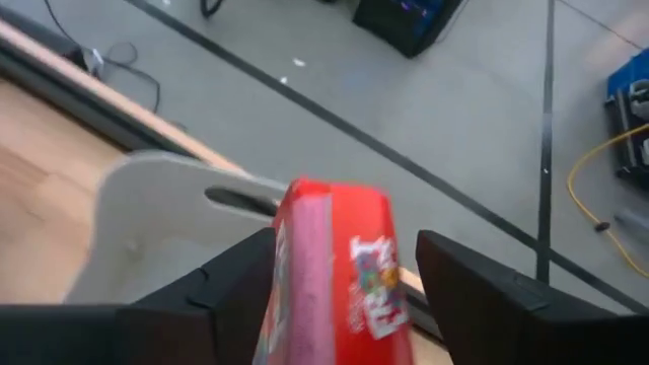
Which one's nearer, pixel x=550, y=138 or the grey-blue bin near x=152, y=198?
The grey-blue bin near x=152, y=198.

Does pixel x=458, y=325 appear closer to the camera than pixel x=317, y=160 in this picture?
Yep.

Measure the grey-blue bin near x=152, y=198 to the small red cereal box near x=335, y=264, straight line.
Around 0.4 feet.

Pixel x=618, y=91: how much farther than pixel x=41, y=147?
Around 7.5 feet.

